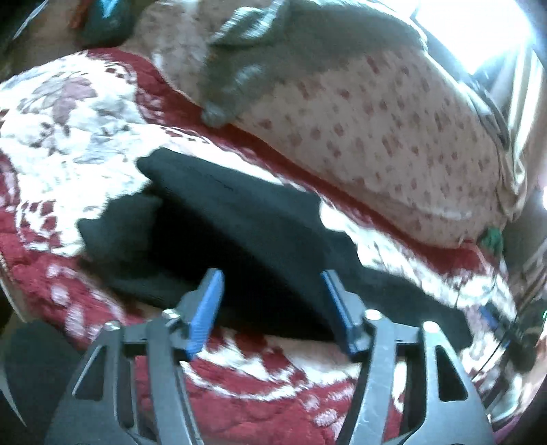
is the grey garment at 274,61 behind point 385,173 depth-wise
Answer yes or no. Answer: no
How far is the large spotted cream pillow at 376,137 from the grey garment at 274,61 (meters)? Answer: 0.312 meters
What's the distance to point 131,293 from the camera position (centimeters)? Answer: 13.4 centimeters
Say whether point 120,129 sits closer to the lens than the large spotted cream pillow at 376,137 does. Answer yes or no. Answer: yes
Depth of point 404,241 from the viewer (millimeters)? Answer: 461 millimeters
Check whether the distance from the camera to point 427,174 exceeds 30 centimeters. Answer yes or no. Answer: yes
